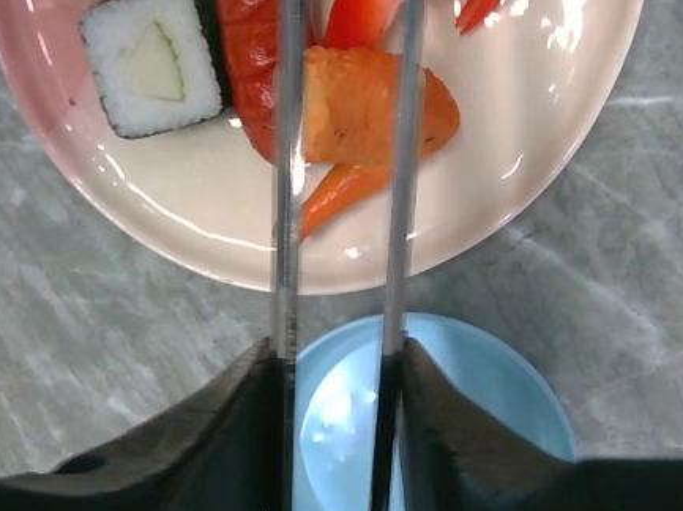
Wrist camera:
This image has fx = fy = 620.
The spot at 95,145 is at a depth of 22.6cm.
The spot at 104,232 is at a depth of 24.8cm.
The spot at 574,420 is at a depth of 22.7cm.
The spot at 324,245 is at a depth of 21.7cm.
